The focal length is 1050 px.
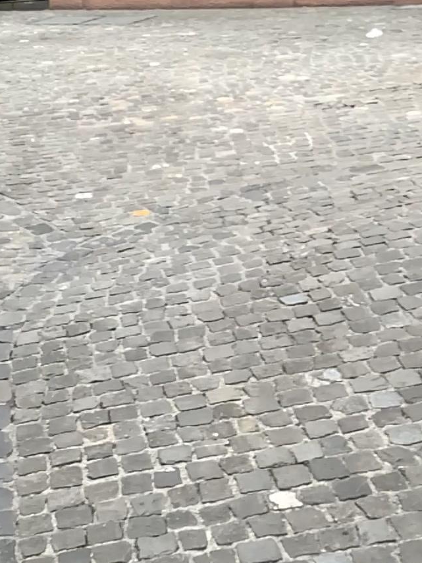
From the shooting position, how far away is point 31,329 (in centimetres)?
383

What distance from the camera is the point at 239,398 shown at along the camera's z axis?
10.5 ft

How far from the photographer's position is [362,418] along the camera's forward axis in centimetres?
301

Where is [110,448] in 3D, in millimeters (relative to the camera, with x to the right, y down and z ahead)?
(-290, 482, 3004)

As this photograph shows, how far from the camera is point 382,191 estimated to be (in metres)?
4.82

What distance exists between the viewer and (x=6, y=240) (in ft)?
15.7

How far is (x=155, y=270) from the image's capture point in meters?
4.27

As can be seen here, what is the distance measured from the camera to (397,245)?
13.7 feet

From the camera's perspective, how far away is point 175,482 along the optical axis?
9.19 feet

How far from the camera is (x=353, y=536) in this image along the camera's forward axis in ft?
8.21
